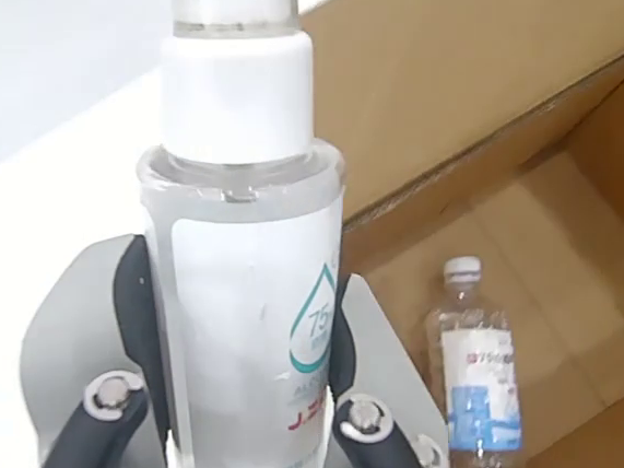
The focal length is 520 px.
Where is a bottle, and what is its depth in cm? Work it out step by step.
Pixel: (243, 195)
Opposite edges: (141, 191), (343, 167)
Size in the image = sqrt((343 - 141)^2 + (191 - 167)^2) = 203 px
True size: about 3.9 cm
Depth = focal length * true size / size in the image = 520 * 3.9 / 203 = 10.0 cm
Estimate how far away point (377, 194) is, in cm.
34.0
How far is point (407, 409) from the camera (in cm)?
9.8
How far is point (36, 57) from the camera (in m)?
1.274
